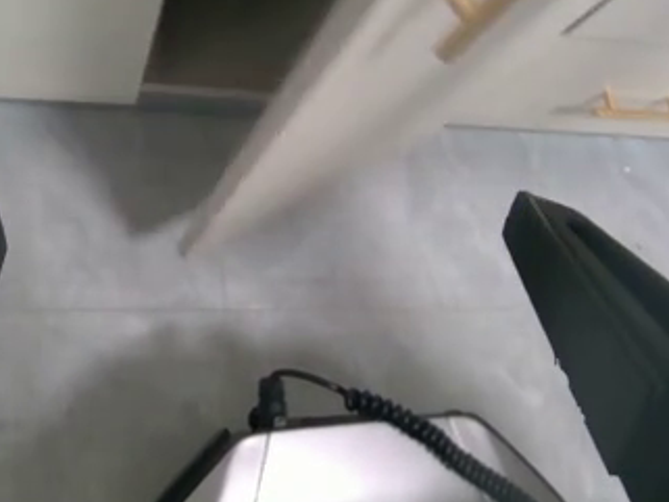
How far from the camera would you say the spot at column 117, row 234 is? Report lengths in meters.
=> 0.826
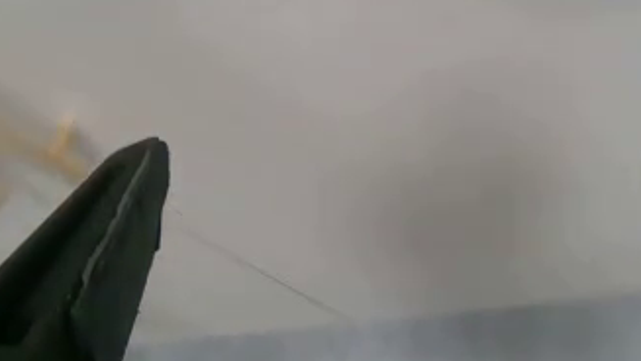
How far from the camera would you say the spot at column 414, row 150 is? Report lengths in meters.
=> 0.418
